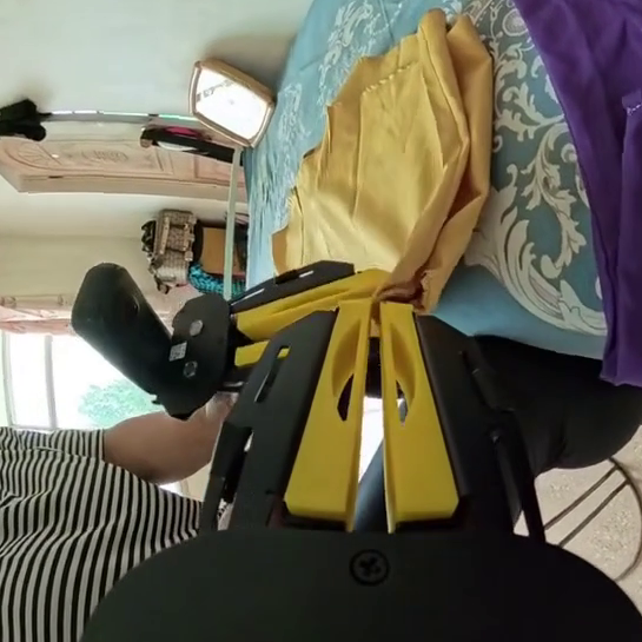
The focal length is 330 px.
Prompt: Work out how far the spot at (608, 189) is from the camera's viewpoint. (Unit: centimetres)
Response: It's roughly 12.0 cm from the lens.

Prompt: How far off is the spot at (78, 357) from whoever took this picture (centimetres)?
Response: Close to 329.9 cm.

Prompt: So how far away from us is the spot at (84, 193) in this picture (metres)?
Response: Depth: 2.163 m.

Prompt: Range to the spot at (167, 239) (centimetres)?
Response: I'd estimate 269.0 cm.

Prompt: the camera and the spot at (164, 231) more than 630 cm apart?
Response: No

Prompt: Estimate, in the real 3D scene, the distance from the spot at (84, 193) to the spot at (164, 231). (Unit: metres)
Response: I'd say 0.767 m.

